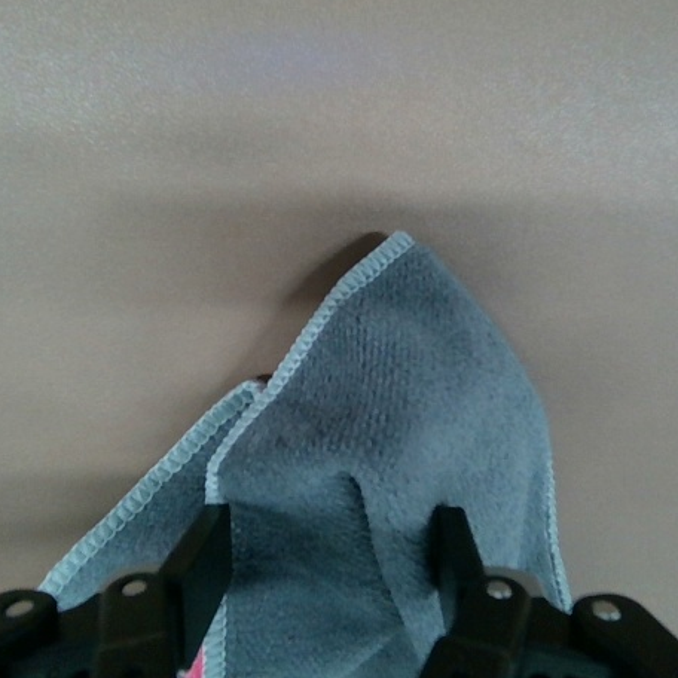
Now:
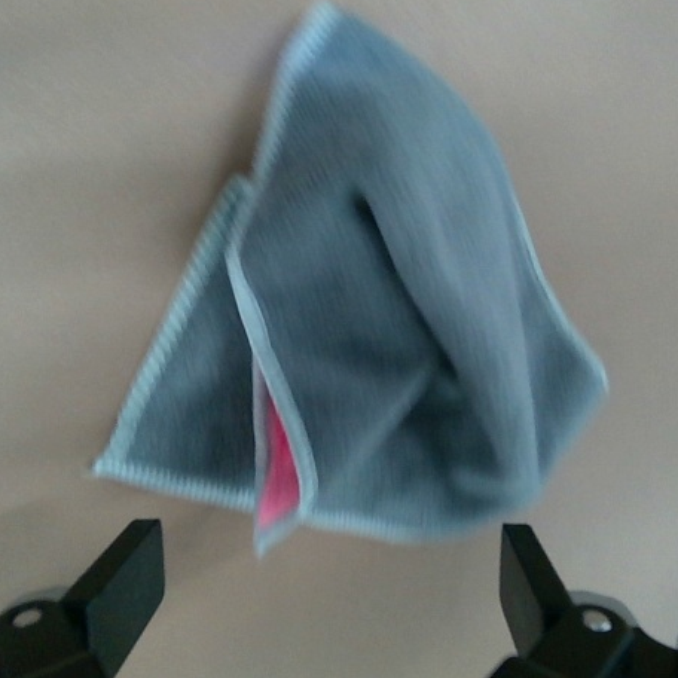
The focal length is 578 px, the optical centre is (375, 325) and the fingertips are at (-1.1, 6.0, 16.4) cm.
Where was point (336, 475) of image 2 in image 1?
out of view
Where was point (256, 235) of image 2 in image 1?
[237, 465]
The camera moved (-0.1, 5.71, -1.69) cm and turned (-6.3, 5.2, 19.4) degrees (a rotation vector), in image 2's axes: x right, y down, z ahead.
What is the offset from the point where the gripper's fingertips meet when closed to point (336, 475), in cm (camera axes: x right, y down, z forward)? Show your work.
Match in image 1: out of view, so can't triangulate
Depth by eye ≈ 19.0 cm
Right of the camera = (x − centre x) × depth / focal length = (336 − 375) × 19.0 / 578 = -1.3 cm
Down from the camera = (y − centre y) × depth / focal length = (475 − 325) × 19.0 / 578 = 4.9 cm
From the fingertips = (right, down, depth) − fingertips = (-1.3, 4.9, 19.0) − (-1.1, 6.0, 16.4) = (-0.2, -1.1, 2.6) cm
Between the fingers? no
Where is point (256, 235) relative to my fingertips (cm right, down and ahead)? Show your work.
Match in image 1: (237, 465)
Lens distortion: small
Corrected for the turn = (237, 465) rotated by (6.3, -5.2, -19.4) degrees = (230, 449)
Parallax in y = 449 − 235 = 214 px
Pixels from centre = 449 − 325 = 124 px
Depth = (focal length × move down − pixels from centre × move ahead) / parallax = (578 × 5.71 − 124 × (-1.69)) / 214 = (3300.38 − (-209.56)) / 214 = 3509.94 / 214 = 16.4 cm
Right of the camera = (x − centre x) × depth / focal length = (256 − 375) × 16.4 / 578 = -3.4 cm
Down from the camera = (y − centre y) × depth / focal length = (235 − 325) × 16.4 / 578 = -2.6 cm
From the fingertips = (right, down, depth) − fingertips = (-3.4, -2.6, 16.4) − (-1.1, 6.0, 16.4) = (-2.3, -8.6, 0.0) cm
Between the fingers? no
